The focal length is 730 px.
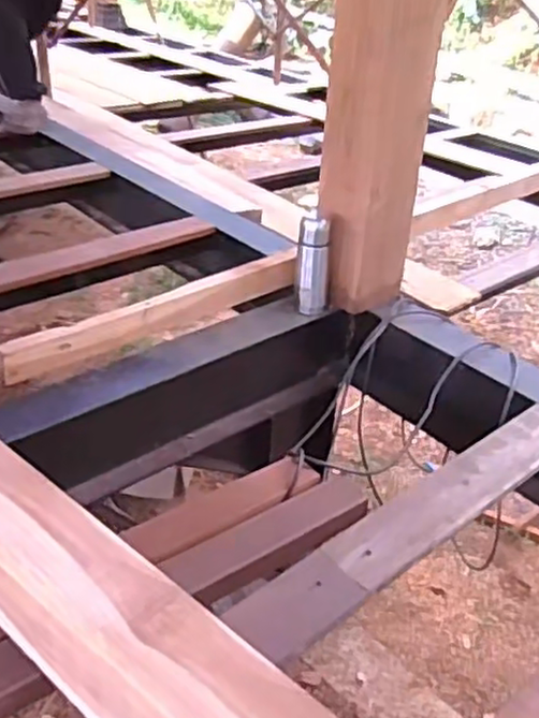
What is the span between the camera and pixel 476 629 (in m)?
2.024

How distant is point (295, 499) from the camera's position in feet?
3.597

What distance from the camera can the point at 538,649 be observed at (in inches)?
77.55

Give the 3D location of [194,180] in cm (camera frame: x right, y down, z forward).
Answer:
(-25.3, -60.9, 246.8)

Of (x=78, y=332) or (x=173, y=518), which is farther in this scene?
(x=78, y=332)

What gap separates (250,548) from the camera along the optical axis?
40.47 inches

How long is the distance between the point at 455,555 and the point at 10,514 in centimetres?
177.8

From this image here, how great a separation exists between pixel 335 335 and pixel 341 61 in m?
0.624

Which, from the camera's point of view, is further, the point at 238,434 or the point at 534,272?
the point at 534,272

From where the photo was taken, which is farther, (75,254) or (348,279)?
(75,254)

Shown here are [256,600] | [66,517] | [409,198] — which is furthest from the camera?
[409,198]

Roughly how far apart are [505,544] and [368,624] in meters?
0.578

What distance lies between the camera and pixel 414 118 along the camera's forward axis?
54.36 inches

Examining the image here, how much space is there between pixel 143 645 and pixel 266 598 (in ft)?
0.889

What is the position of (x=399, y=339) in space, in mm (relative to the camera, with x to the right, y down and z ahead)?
(269, -41, 1486)

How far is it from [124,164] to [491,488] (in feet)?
5.945

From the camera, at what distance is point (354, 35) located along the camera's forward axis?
1.286 meters

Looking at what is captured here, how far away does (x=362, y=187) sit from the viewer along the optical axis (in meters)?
1.371

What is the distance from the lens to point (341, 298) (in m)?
1.503

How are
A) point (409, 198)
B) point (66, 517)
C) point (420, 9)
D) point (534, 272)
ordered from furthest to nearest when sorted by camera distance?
point (534, 272) > point (409, 198) > point (420, 9) > point (66, 517)

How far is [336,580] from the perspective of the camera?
906 mm

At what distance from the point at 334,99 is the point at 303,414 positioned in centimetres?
66.9

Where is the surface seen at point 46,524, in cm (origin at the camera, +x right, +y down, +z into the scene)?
(-22.3, 16.5, 74.1)
